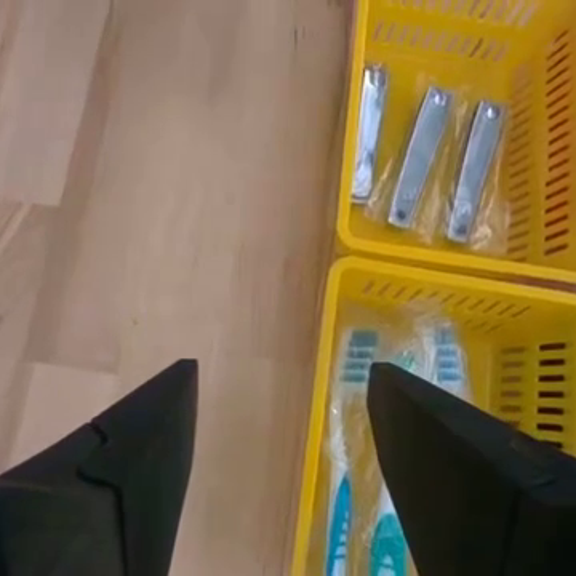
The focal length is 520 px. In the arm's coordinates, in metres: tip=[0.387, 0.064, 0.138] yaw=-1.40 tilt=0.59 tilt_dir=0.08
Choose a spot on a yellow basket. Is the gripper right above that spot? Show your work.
Yellow basket: at (508, 48)
Spot straight below the gripper: (251, 398)
Offset right in the image ≈ 0.141 m
Offset up in the image ≈ 0.187 m
Image right, in the arm's axes = (cos(yaw), sin(yaw)) = (cos(-1.40), sin(-1.40)) = (0.170, -0.985)
Image up, in the arm's axes = (-sin(yaw), cos(yaw)) = (0.985, 0.170)
Move = offset right × image right + offset up × image up = 0.141 × (0.170, -0.985) + 0.187 × (0.985, 0.170) = (0.208, -0.107) m
Goal = tip + move = (0.387, 0.064) + (0.208, -0.107) = (0.595, -0.043) m
Length of the move = √(0.208² + (-0.107)²) = 0.234 m
Lined up (within 0.02 m)? 0.234 ≥ 0.02, so no
